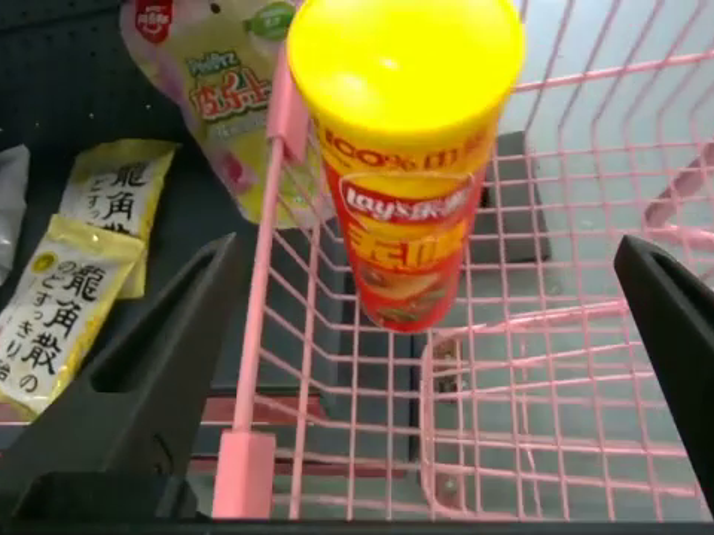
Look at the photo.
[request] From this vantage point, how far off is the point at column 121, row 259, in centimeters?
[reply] 50.7 cm
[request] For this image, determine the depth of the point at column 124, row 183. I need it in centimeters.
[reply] 54.4 cm
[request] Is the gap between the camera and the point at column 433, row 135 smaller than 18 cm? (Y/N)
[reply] Y
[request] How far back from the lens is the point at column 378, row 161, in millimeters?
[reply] 139 mm
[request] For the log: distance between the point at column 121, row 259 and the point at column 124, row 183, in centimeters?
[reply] 9.2 cm
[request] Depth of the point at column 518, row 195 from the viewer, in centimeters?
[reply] 101.4 cm
